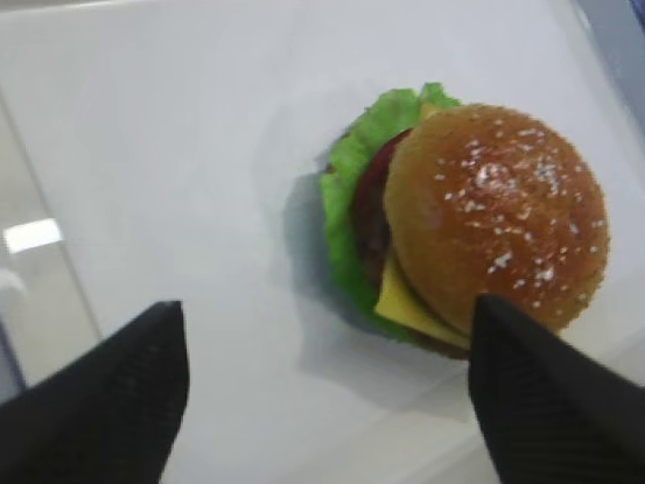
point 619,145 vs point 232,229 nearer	point 232,229
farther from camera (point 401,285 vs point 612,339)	point 612,339
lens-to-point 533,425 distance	9.2 centimetres
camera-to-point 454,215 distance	19.4 centimetres
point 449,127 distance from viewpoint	20.8 centimetres
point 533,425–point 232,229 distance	16.4 centimetres
